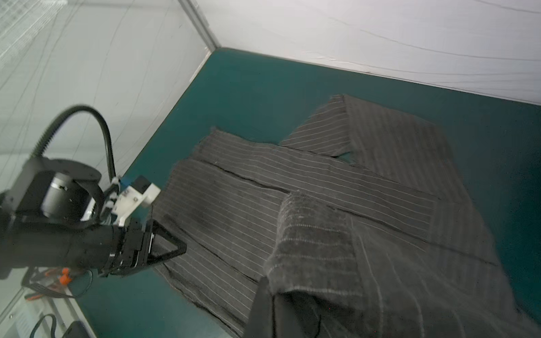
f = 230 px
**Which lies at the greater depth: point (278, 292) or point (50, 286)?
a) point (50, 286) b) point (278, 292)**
a) point (50, 286)

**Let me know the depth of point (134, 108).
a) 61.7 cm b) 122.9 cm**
a) 61.7 cm

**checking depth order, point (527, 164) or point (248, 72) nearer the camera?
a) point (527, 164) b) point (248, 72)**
a) point (527, 164)

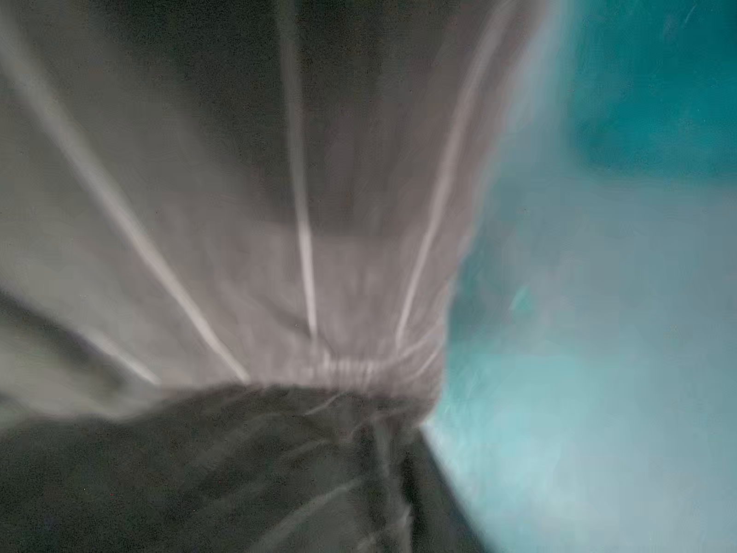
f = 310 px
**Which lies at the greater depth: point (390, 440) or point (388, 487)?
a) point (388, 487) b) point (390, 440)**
b) point (390, 440)

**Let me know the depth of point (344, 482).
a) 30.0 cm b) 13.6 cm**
b) 13.6 cm

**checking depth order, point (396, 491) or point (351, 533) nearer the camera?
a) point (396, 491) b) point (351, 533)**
b) point (351, 533)

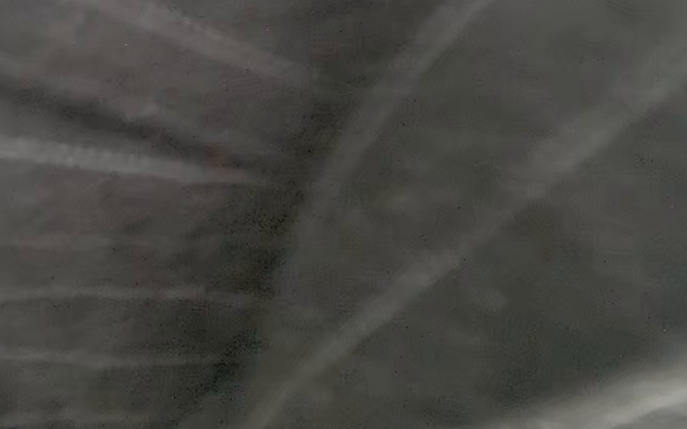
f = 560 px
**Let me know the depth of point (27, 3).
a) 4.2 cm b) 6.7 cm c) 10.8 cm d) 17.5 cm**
a) 4.2 cm

